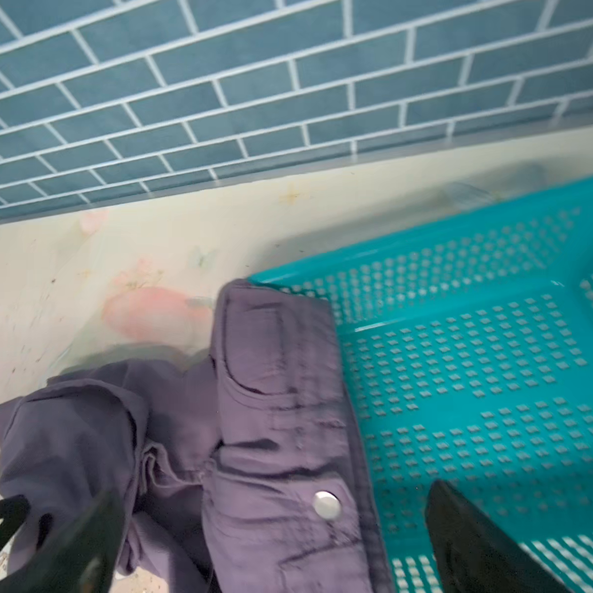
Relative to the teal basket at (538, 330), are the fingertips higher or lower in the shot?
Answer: In the shot, the fingertips appear lower than the teal basket at (538, 330).
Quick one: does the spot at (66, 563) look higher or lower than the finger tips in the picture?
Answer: The spot at (66, 563) is lower in the picture.
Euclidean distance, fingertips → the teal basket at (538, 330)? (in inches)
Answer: I estimate 13.7 inches.
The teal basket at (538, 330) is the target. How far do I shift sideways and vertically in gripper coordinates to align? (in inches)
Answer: You'd move 10.4 inches right and 3.0 inches down.
